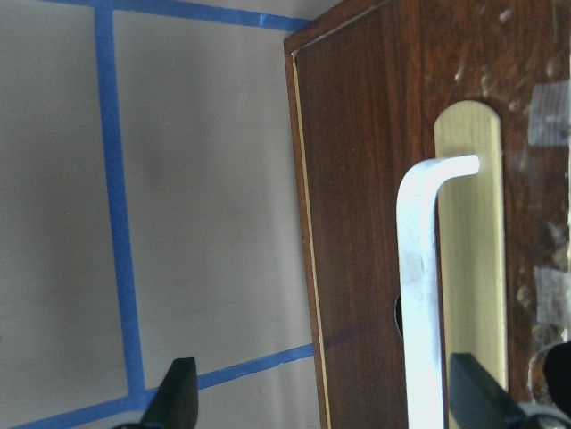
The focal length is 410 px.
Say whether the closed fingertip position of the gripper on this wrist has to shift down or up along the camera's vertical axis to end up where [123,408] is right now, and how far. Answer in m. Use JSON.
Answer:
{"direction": "down", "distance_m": 0.062}

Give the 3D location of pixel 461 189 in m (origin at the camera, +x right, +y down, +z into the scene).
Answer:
(0.070, -0.011, 0.167)

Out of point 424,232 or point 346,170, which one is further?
point 346,170

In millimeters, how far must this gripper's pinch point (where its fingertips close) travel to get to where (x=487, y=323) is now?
69

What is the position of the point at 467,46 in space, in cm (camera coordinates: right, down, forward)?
(7.0, -6.6, 16.1)

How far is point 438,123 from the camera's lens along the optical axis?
175mm

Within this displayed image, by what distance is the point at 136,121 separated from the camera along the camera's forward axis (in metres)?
0.250

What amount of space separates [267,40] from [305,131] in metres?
0.069

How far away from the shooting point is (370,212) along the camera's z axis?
23.3 cm

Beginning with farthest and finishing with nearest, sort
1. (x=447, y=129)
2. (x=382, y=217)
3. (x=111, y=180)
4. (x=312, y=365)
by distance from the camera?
(x=312, y=365) > (x=111, y=180) > (x=382, y=217) > (x=447, y=129)

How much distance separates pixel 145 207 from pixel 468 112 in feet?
0.615

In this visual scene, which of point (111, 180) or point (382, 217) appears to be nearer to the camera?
point (382, 217)

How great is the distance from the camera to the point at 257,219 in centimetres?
29.1

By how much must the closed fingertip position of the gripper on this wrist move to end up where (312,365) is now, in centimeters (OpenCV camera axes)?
(0.7, 5.8, 16.0)

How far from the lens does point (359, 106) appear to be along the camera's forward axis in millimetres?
228

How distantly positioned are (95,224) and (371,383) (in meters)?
0.194

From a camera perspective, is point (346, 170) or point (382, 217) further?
point (346, 170)

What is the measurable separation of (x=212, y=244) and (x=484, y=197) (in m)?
0.174

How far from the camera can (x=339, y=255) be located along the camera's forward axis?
10.58 inches

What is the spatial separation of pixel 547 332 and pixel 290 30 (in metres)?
0.244

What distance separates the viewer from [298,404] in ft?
1.040

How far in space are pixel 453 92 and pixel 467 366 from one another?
10.7 cm

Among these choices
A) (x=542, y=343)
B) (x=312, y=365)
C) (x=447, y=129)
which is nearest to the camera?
(x=542, y=343)

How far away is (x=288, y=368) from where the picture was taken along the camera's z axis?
311 millimetres

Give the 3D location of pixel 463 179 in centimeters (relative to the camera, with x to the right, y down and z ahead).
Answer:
(7.0, -1.5, 16.6)

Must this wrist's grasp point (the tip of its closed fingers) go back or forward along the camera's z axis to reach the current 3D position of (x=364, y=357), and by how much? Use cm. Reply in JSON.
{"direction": "forward", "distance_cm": 10.1}

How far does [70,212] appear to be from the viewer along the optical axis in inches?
9.29
